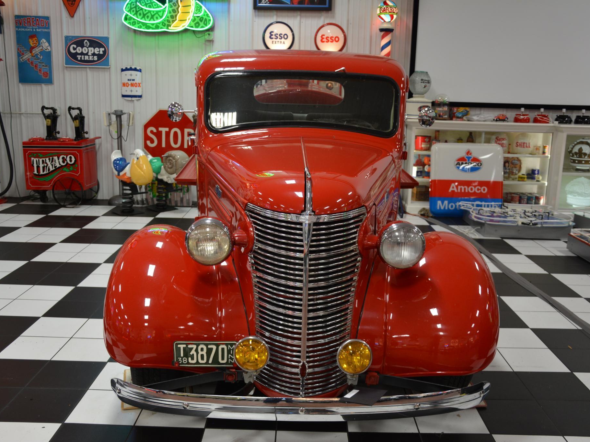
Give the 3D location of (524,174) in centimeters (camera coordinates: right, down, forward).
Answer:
(286, -58, 663)

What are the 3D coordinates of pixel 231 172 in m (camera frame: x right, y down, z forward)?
(-0.28, -0.21, 2.32)

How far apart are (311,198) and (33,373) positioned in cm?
171

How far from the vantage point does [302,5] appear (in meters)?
6.34

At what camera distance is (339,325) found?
6.88 ft

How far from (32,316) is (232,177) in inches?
71.5

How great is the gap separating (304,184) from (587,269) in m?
3.51

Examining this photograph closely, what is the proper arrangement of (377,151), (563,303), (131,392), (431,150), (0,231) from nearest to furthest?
1. (131,392)
2. (377,151)
3. (563,303)
4. (0,231)
5. (431,150)

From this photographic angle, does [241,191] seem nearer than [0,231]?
Yes

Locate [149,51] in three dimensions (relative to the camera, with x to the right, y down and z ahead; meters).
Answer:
(-1.78, -2.08, 6.45)

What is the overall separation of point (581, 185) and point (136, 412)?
6.04 m

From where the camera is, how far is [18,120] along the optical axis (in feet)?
21.7

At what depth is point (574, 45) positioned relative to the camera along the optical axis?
6.47m

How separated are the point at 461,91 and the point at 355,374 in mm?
5317

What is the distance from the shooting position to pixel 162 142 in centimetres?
666

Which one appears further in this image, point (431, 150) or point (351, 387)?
point (431, 150)

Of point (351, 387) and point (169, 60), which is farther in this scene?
point (169, 60)

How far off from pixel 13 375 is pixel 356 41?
532 cm

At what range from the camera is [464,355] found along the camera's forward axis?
6.73 ft

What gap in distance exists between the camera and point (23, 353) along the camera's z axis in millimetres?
2781

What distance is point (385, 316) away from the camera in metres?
2.12

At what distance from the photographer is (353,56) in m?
2.95

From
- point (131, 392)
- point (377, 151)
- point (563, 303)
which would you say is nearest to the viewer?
point (131, 392)
